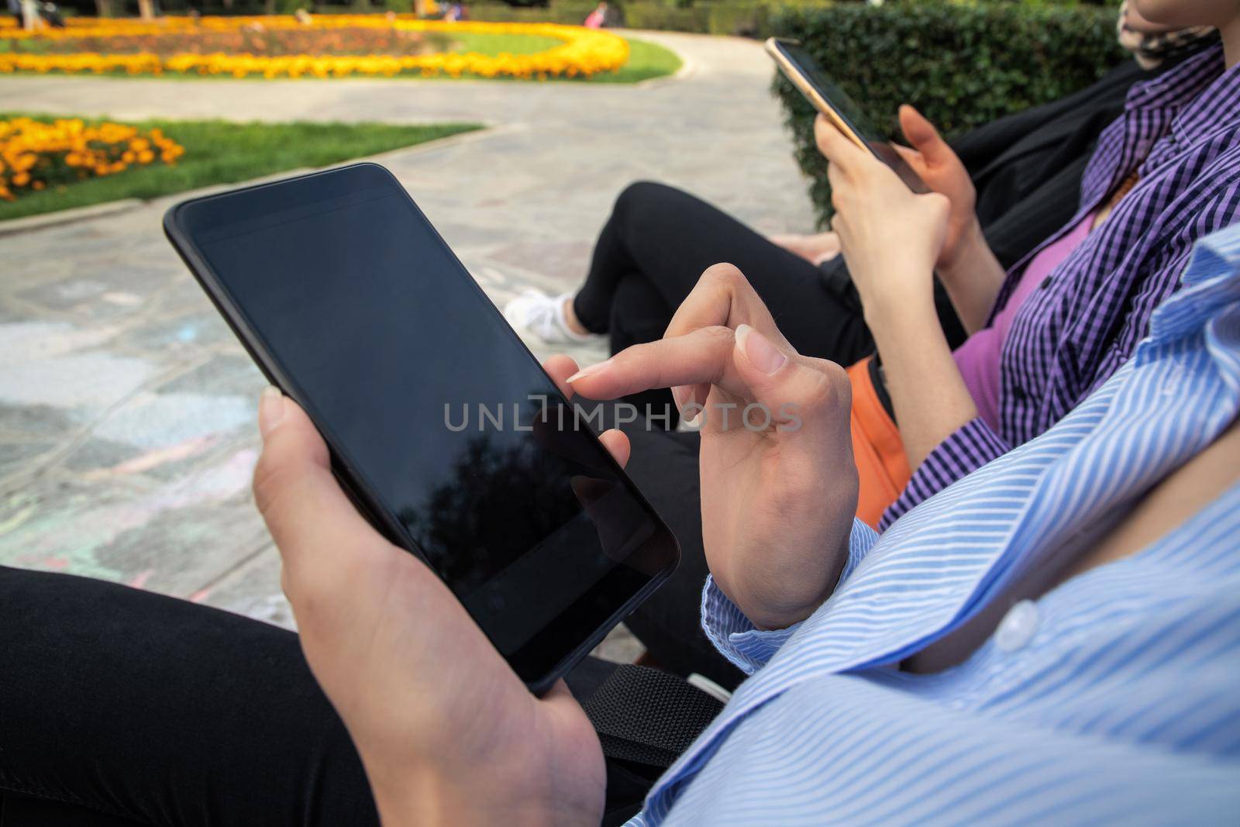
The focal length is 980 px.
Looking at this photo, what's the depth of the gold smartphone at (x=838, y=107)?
583 mm.
